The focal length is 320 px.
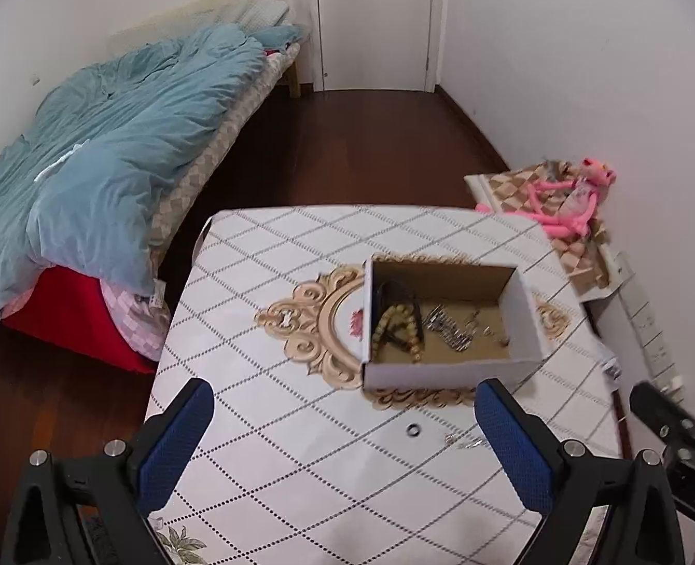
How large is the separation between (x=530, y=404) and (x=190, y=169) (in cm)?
74.5

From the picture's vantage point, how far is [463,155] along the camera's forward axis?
150.8 centimetres

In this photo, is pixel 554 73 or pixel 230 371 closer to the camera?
pixel 230 371

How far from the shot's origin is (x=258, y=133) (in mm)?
1684

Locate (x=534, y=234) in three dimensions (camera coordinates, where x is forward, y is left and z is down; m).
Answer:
(0.465, -0.315, -0.081)

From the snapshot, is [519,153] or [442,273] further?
[519,153]

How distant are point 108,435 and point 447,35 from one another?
2793mm

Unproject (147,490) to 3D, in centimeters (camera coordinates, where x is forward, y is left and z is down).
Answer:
(5.5, 5.0, 5.2)

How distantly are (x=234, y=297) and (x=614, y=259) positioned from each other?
3.098 ft

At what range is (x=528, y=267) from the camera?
0.422m

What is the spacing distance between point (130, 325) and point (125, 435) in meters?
0.465

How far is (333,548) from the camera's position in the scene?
0.216 meters

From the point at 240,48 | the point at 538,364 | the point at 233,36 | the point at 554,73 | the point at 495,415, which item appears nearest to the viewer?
the point at 495,415

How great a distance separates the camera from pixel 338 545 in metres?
0.219

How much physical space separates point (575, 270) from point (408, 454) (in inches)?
28.63

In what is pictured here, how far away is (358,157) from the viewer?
1468 mm

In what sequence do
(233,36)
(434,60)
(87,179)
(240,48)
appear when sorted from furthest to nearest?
(434,60) > (233,36) > (240,48) > (87,179)

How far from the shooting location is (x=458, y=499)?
241mm

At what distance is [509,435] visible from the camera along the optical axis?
80mm

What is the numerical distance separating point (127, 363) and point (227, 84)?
790 mm

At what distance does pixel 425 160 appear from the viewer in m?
1.458

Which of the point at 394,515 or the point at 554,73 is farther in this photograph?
the point at 554,73

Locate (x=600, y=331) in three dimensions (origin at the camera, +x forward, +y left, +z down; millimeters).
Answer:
(728, -764, 143)
